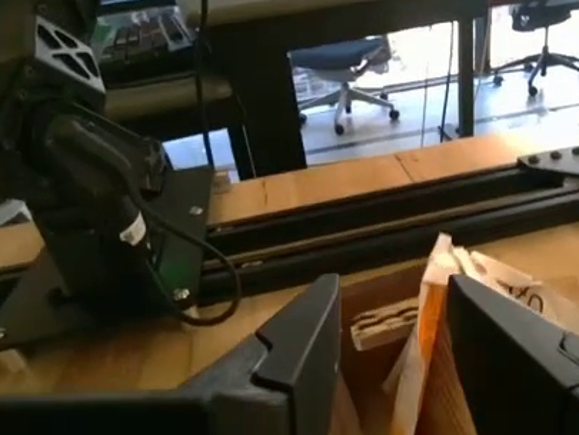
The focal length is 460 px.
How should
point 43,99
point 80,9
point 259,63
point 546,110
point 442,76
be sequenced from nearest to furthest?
point 43,99 < point 80,9 < point 259,63 < point 546,110 < point 442,76

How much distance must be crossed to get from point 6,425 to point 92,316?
27.8 centimetres

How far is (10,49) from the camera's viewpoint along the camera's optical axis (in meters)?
0.244

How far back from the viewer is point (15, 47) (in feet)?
0.800

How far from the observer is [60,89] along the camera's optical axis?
0.258 m

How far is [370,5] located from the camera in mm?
568

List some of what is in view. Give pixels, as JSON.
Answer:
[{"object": "orange-and-white tea sachet", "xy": [442, 341]}]

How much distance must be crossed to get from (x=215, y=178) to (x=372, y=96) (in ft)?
8.903

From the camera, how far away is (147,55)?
2.095 ft

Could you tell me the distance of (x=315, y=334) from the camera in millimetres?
74

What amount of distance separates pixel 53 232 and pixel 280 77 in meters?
0.373

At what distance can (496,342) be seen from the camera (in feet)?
0.243

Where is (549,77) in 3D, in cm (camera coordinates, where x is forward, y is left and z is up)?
(303.5, -184.0, 99.1)

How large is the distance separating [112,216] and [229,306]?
9.0cm

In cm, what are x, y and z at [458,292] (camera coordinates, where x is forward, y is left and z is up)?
(9.4, -3.6, -1.6)

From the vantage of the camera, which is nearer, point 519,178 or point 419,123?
point 519,178

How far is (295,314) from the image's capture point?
8.3 cm

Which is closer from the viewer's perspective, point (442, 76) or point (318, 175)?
point (318, 175)
